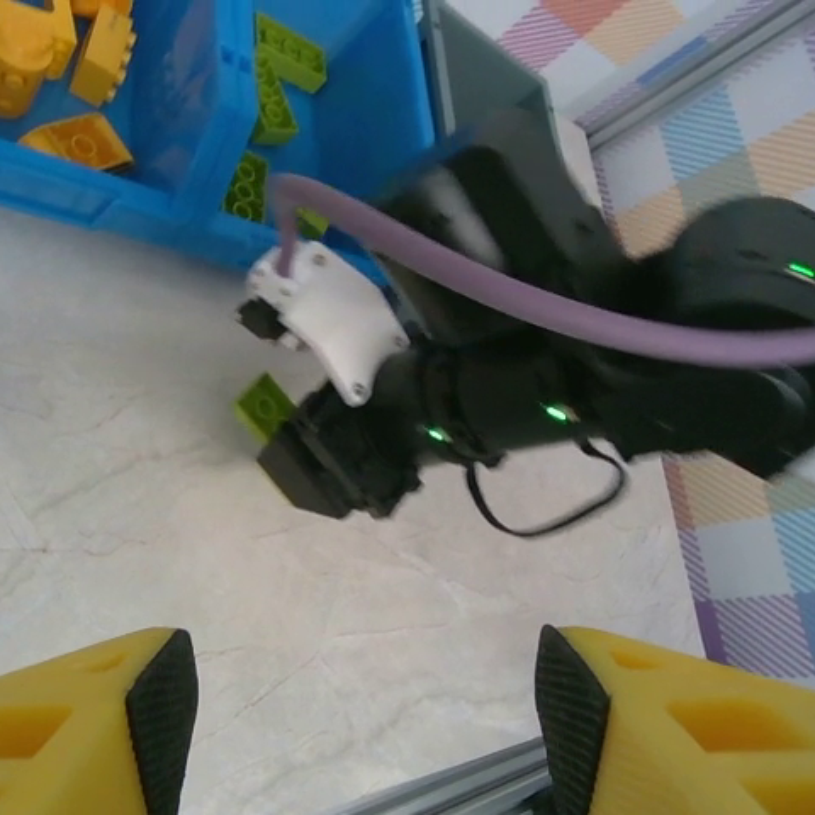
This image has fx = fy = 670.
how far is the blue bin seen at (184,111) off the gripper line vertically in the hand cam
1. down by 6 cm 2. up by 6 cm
2
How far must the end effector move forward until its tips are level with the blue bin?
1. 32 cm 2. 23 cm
1
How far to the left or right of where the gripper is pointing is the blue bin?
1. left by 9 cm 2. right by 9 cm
1
